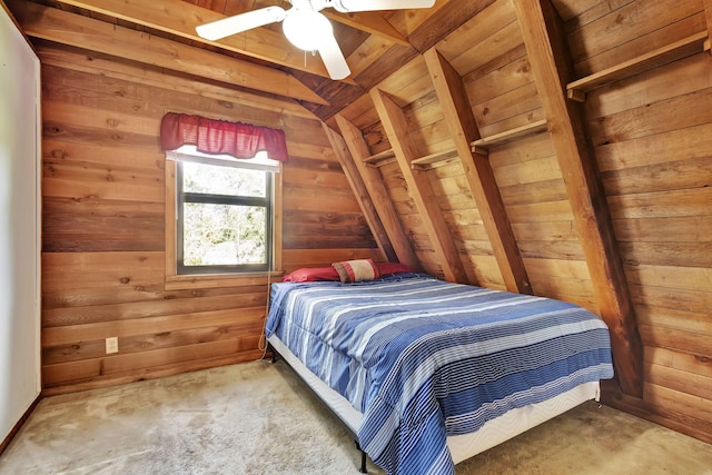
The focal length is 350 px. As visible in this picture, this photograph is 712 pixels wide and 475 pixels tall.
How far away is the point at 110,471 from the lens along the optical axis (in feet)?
5.38

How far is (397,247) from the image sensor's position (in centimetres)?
352

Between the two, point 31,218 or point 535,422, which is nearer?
point 535,422

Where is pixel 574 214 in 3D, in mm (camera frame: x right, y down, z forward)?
(1201, -128, 1909)

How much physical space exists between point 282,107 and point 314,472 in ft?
9.14

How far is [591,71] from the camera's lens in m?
1.70

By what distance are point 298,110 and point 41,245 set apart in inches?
86.2

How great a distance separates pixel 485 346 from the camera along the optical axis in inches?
60.5

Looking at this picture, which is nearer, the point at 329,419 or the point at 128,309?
the point at 329,419

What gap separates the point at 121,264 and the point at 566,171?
2.97 metres

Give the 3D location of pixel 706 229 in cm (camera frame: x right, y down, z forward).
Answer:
(168, -4, 167)

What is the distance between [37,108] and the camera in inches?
86.2

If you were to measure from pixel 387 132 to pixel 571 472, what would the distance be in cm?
228

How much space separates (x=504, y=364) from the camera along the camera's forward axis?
5.09 feet

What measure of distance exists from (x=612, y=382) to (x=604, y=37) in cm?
209

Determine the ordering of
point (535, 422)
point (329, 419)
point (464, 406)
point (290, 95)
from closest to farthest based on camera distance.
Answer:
1. point (464, 406)
2. point (535, 422)
3. point (329, 419)
4. point (290, 95)

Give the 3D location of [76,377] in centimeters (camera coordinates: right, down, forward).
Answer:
(-195, 98, 243)

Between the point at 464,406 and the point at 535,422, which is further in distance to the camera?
the point at 535,422

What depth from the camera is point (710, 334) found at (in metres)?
1.86

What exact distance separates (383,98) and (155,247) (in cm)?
206

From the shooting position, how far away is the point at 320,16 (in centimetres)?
144

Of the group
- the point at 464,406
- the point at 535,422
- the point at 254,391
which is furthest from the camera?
the point at 254,391

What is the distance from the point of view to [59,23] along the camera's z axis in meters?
2.20
